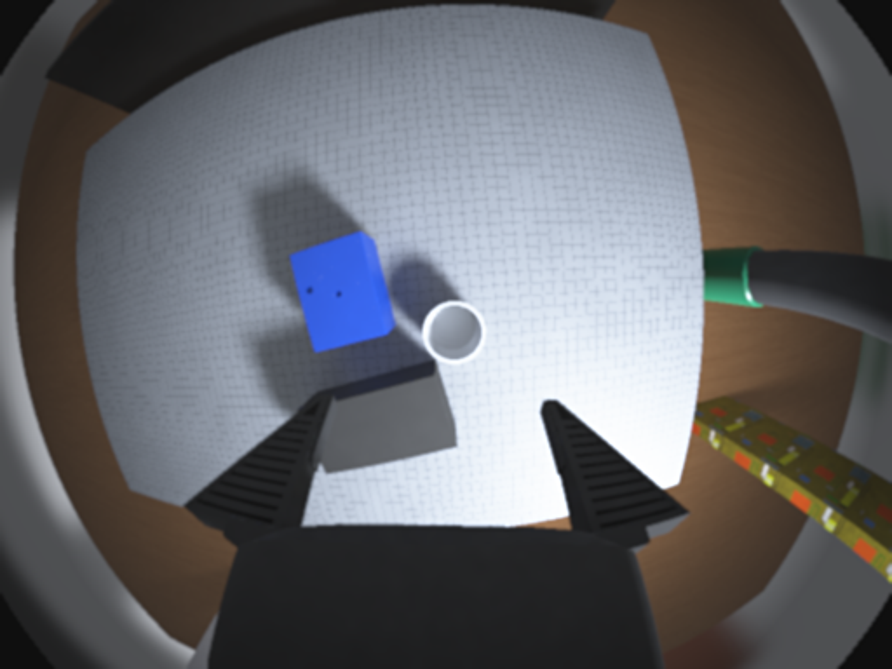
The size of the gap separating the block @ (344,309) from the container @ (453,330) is 1.2 inches.
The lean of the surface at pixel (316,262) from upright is 90 deg.
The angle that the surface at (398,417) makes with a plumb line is 90 deg.
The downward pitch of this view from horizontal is 81 deg.
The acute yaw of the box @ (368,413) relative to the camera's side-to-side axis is 16 deg.
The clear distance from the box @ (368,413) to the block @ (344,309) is 1.8 inches.
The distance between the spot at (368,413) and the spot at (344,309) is 3.8 inches.
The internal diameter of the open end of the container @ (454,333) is 2.0 inches.
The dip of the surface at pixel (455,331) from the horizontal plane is 0 deg.
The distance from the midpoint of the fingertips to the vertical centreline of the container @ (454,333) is 0.6 inches.
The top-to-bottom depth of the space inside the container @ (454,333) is 1.3 inches.
